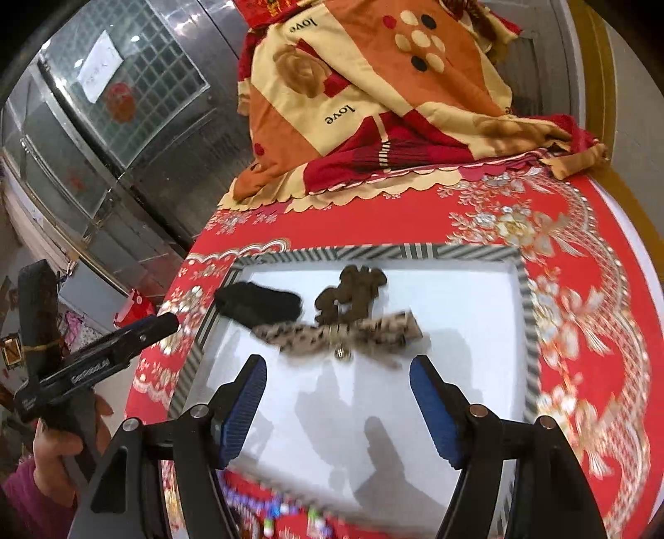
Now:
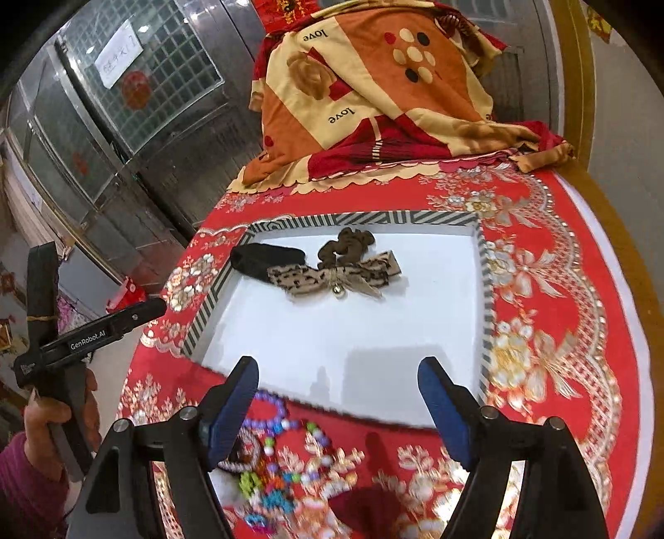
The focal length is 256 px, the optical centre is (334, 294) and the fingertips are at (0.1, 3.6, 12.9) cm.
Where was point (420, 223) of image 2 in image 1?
[445, 259]
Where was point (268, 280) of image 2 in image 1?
[256, 335]
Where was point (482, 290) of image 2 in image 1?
[524, 351]
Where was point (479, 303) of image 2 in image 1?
[519, 374]
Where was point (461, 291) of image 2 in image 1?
[498, 354]
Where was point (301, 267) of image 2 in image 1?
[294, 325]
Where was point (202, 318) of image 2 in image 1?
[191, 367]
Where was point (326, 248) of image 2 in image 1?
[324, 298]
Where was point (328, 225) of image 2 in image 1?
[328, 260]
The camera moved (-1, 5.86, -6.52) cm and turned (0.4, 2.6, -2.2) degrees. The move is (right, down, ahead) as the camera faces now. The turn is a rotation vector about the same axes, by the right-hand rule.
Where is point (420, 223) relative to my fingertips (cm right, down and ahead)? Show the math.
Match in image 1: (445, 259)
Lens distortion: too large to triangulate
Estimated depth ~ 29.1 cm
Right of the camera ~ 10.5 cm
Down from the camera ~ -8.6 cm
From the fingertips = (right, down, depth) - fingertips = (10.5, -8.6, 29.1) - (0.1, 3.6, 12.9) = (10.4, -12.2, 16.2) cm
Is that point where the fingertips would close? no
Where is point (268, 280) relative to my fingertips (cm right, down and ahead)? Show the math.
Match in image 1: (256, 335)
Lens distortion: small
Corrected for the turn = (256, 335) rotated by (-0.4, -2.6, 2.2) degrees = (241, 334)
Disparity in y = 334 - 280 = 54 px
Pixels from centre = 334 - 294 = 40 px
Depth = (focal length * move down - pixels from centre * move ahead) / disparity = (256 * 5.86 - 40 * (-6.52)) / 54 = (1500.16 - (-260.8)) / 54 = 1760.96 / 54 = 32.6 cm
Right of the camera ~ -8.6 cm
Down from the camera ~ -1.8 cm
From the fingertips = (right, down, depth) - fingertips = (-8.6, -1.8, 32.6) - (0.1, 3.6, 12.9) = (-8.7, -5.4, 19.7) cm
Is that point where the fingertips would close? no
